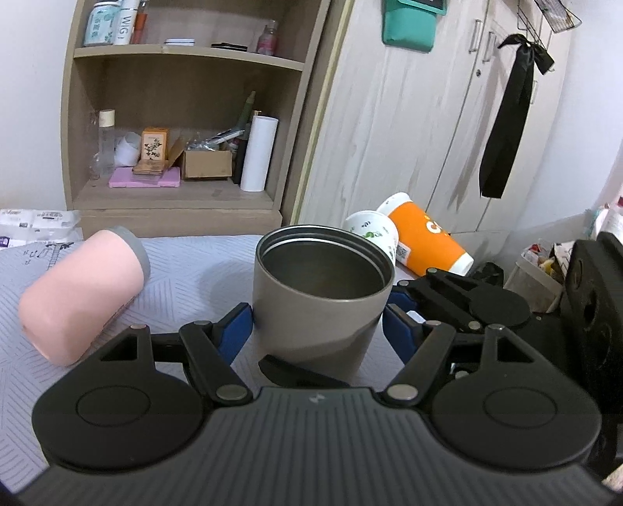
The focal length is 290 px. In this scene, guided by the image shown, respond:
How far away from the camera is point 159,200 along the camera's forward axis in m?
0.54

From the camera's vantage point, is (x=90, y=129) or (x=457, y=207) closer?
(x=90, y=129)

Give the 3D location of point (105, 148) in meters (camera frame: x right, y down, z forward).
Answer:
(-0.499, -0.217, 0.533)

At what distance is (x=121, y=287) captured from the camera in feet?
0.58

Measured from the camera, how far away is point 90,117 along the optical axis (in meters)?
0.47

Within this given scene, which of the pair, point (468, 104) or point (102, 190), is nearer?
point (102, 190)

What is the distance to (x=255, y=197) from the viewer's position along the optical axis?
2.168 feet

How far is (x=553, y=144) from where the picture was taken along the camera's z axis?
0.93 m

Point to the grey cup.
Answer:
[319,295]

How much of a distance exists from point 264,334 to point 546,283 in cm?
96.1

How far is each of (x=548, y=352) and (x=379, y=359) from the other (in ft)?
0.49

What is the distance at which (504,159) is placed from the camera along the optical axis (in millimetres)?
632

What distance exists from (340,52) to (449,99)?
32.0 cm

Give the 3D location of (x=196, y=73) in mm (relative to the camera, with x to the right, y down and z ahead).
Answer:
(-319, -445, 639)

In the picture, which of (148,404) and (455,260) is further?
(455,260)

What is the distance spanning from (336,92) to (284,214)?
295 millimetres

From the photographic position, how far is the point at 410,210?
0.37 meters

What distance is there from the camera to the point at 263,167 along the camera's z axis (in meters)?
0.66
